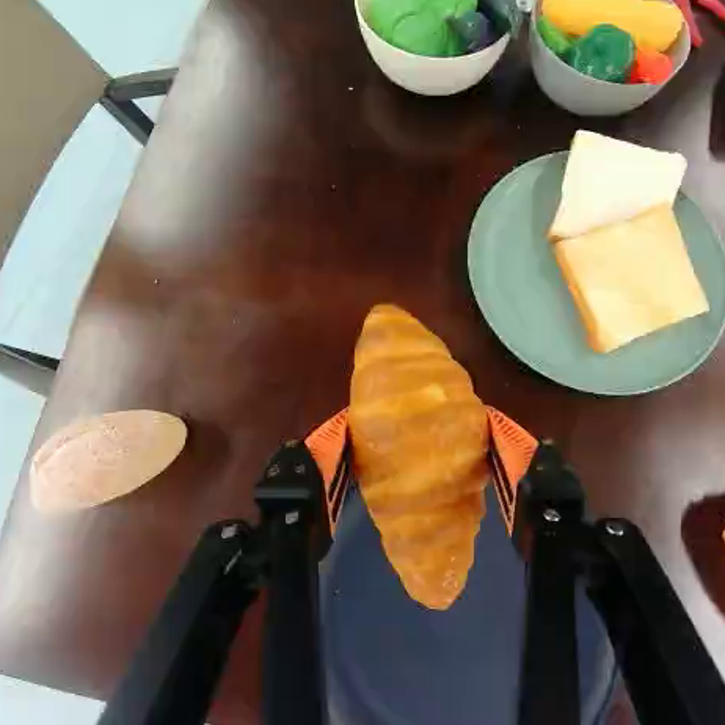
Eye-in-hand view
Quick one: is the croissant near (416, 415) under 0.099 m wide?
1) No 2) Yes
2
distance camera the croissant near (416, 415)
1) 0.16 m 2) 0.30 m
1
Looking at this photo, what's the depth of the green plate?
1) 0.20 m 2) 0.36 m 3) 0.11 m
2
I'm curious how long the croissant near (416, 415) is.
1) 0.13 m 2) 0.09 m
1
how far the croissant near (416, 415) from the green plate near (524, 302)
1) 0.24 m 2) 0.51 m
1
